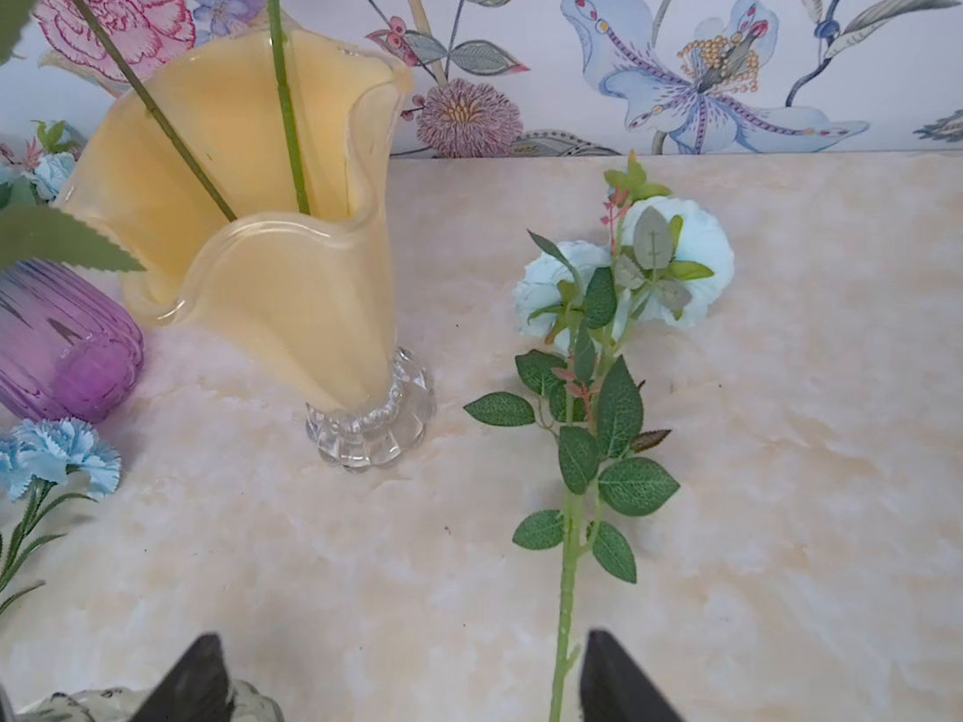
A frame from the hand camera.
> The stem seen at [295, 158], relative to the gripper: left side or right side?
Should be left.
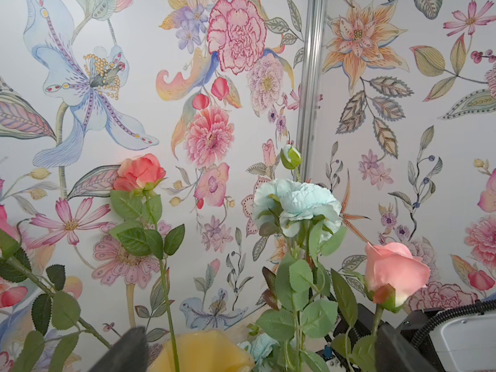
> The pink rose seen at [397, 273], relative to the gripper: left side or right side?
Should be right.
